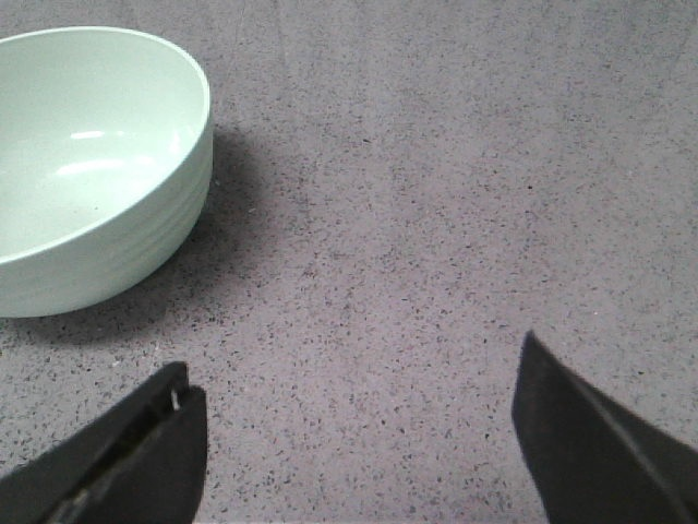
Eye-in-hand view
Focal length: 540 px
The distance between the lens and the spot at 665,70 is 46.0 cm.
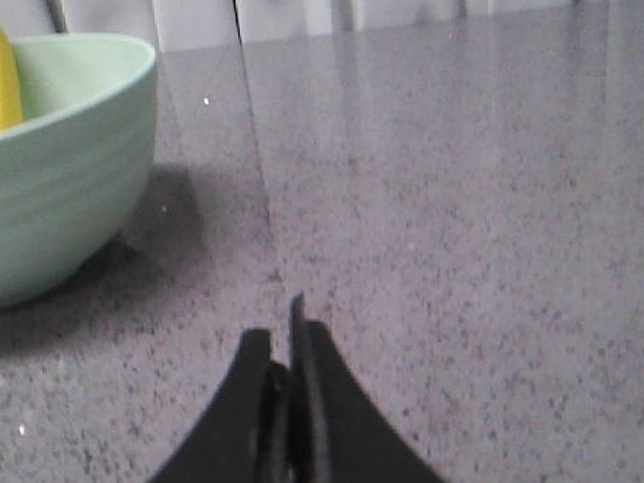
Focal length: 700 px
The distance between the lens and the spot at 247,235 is 35.9 cm.
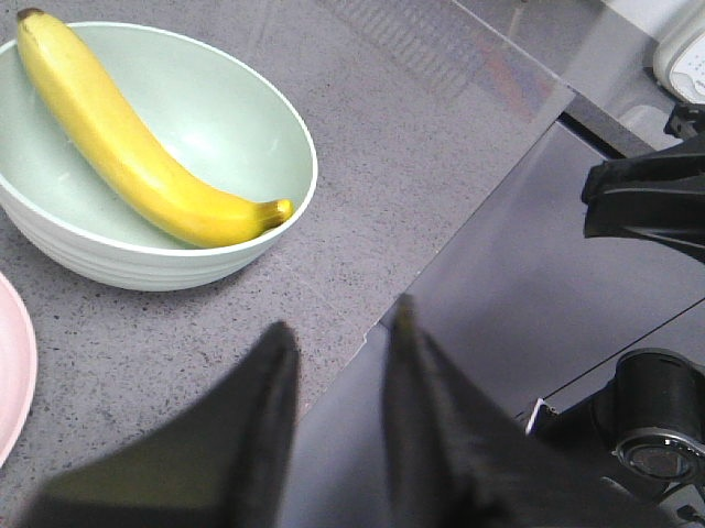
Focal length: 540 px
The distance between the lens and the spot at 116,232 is 37.1 cm.
